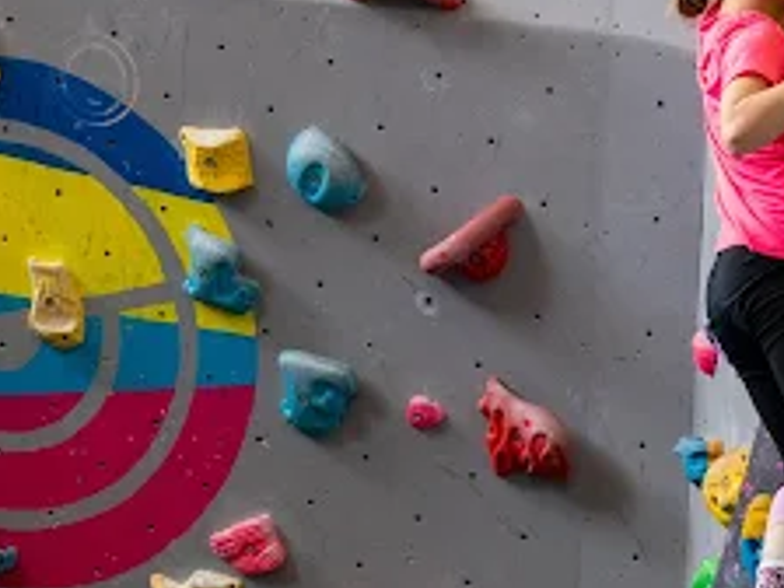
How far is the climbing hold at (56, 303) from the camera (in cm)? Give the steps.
Edges: (57, 260), (57, 348)
Physical size ≈ 14.4 cm
Size in the image = 348 − 260 = 88 px
Focal length ≈ 2660 px
Depth = focal length × physical size ÷ size in the image = 2660 × 14.4 ÷ 88 = 435.3 cm
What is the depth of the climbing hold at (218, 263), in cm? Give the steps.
Edges: (190, 225), (254, 311)
Physical size ≈ 16.9 cm
Size in the image = √((254 − 190)² + (311 − 225)²) = 107 px
Depth = focal length × physical size ÷ size in the image = 2660 × 16.9 ÷ 107 = 420.1 cm
